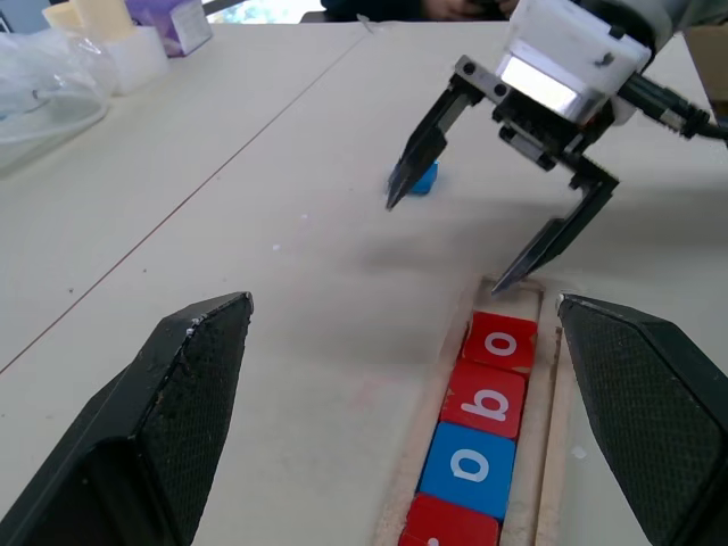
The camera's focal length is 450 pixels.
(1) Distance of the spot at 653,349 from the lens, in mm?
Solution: Approximately 70 mm.
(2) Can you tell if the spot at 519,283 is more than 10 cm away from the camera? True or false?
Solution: True
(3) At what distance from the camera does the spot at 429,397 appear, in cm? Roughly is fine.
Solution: 20 cm from the camera.
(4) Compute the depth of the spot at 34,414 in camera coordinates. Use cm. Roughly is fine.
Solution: Around 21 cm.
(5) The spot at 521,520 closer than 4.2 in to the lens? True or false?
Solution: False
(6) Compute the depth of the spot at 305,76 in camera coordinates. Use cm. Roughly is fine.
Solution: 51 cm or so.
